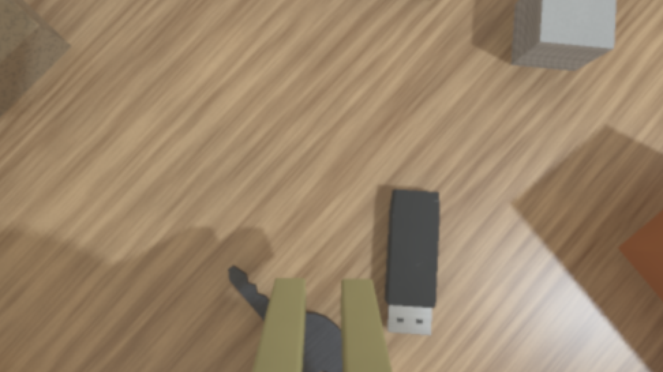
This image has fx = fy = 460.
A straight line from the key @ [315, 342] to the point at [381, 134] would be 7.4 cm long.
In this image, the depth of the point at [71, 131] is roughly 16.1 cm.
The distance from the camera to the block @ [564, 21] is 14.1 cm.
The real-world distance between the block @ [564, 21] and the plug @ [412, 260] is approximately 8.9 cm.
